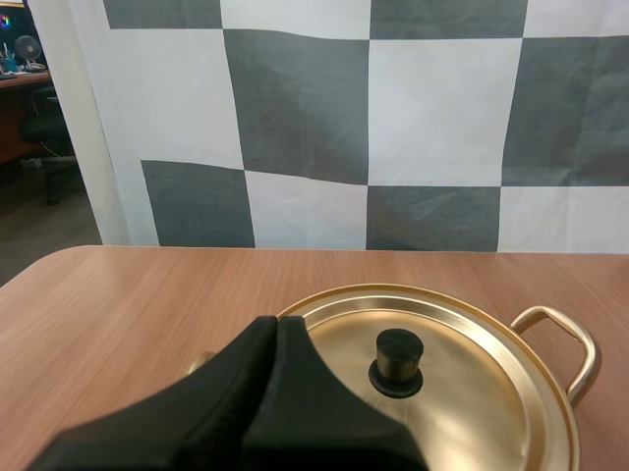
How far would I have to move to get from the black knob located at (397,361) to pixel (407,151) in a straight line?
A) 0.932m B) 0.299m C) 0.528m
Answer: B
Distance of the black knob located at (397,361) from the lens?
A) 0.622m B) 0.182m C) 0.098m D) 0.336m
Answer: B
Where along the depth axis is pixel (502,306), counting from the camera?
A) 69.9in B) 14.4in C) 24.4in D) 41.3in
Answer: B
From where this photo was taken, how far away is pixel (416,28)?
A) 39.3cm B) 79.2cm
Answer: A
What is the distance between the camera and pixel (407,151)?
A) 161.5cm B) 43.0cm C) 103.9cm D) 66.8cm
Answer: B
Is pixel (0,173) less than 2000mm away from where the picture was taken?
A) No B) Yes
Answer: A
